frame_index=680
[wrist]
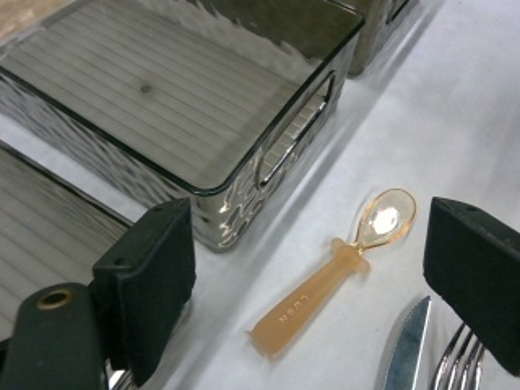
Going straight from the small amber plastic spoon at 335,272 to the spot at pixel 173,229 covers 14 cm.
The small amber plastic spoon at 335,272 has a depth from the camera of 20 cm.
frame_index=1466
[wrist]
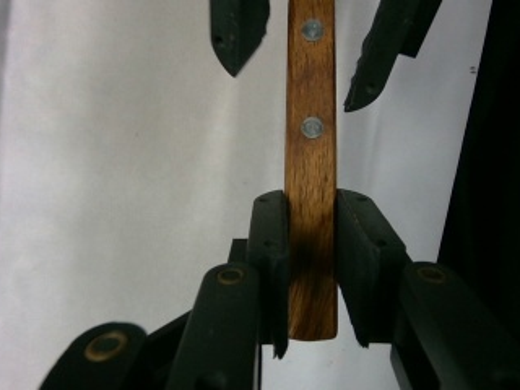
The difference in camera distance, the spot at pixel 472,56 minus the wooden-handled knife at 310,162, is 6 cm.
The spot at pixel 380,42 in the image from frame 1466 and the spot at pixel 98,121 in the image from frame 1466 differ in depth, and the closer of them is the spot at pixel 380,42 in the image from frame 1466.
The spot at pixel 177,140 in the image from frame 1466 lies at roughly 16 cm from the camera.
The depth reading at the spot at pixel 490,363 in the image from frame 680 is 18 cm.
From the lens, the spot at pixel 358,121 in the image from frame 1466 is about 15 cm away.
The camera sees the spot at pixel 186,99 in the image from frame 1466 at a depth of 16 cm.
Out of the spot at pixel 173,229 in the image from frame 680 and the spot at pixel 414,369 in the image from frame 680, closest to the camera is the spot at pixel 173,229 in the image from frame 680.
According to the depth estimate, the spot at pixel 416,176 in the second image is 15 cm from the camera.
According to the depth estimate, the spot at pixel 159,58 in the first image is 29 cm from the camera.
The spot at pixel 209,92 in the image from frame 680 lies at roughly 28 cm from the camera.
